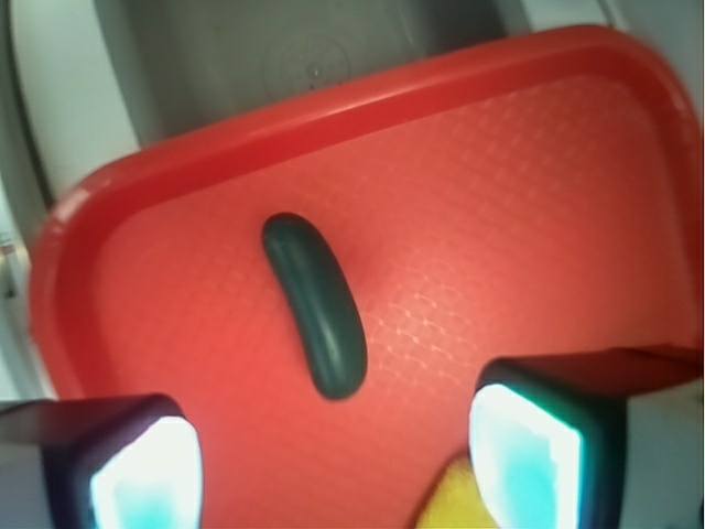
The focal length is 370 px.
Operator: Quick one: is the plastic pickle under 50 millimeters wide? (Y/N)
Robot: Y.
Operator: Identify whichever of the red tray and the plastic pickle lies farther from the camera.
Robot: red tray
